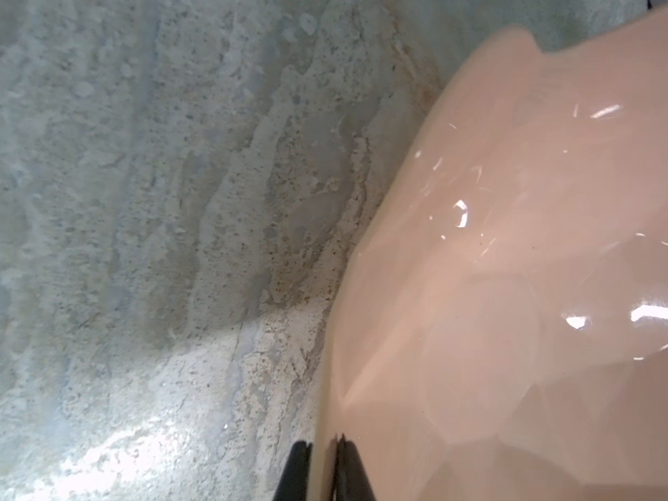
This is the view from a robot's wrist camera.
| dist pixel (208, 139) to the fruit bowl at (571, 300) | 0.193 metres |
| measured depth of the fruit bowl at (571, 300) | 0.197 metres |
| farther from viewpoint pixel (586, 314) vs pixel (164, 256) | Pixel (586, 314) |
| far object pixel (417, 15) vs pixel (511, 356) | Pixel (511, 356) |
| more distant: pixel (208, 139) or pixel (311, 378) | Pixel (311, 378) |
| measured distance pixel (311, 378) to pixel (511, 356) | 0.111 metres |
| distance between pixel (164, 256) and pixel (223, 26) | 0.068 metres |
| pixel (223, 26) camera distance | 0.109 metres |
